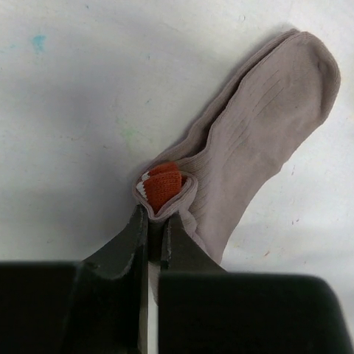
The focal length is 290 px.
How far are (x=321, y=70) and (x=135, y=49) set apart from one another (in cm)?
12.7

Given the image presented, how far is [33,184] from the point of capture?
0.13m

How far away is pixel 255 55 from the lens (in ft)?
0.55

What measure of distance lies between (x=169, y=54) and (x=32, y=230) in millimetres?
110

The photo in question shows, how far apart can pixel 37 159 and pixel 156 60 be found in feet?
0.24

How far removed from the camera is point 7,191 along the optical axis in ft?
0.42

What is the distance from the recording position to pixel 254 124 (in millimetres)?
182

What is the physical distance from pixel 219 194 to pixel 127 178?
6.3 cm

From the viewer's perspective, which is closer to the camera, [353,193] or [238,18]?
[238,18]

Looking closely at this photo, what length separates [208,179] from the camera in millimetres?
174

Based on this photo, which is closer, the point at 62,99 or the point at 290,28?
the point at 62,99

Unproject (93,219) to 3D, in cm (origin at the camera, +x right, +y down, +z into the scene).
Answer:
(-4.5, 2.3, 15.4)

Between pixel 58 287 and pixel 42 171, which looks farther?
pixel 42 171

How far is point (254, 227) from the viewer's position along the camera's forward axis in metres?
0.23

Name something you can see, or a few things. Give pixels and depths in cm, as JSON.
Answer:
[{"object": "red-striped cuff", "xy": [162, 184], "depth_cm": 14.2}]

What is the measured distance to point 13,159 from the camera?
0.12 meters

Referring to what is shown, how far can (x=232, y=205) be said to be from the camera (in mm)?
201

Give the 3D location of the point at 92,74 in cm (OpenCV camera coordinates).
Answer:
(-3.8, -4.6, 12.8)
